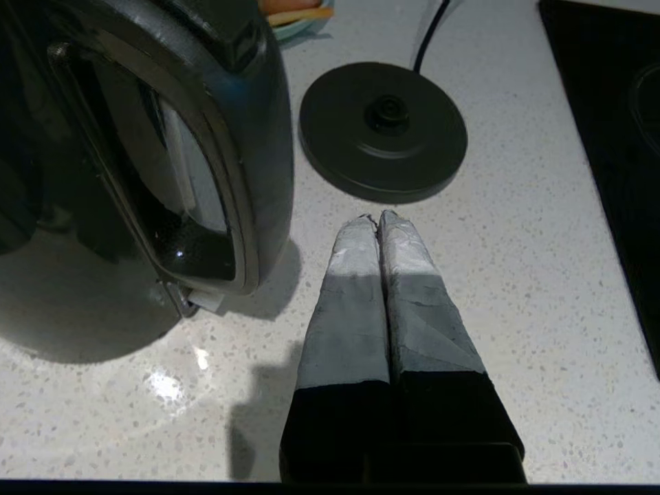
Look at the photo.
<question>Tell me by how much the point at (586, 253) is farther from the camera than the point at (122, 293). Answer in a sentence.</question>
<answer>Subtracting the depth of the point at (122, 293) from that of the point at (586, 253) gives 14.0 cm.</answer>
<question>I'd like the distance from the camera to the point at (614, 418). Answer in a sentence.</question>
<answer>From where the picture was taken, the point at (614, 418) is about 29.6 cm away.</answer>
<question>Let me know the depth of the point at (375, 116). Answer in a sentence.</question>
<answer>In this image, the depth of the point at (375, 116) is roughly 35.4 cm.</answer>
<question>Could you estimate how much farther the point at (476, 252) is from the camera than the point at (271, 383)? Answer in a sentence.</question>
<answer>Relative to the point at (271, 383), the point at (476, 252) is further back by 6.3 cm.</answer>
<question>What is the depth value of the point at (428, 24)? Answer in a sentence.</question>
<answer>The distance from the camera to the point at (428, 24) is 45.5 cm.</answer>
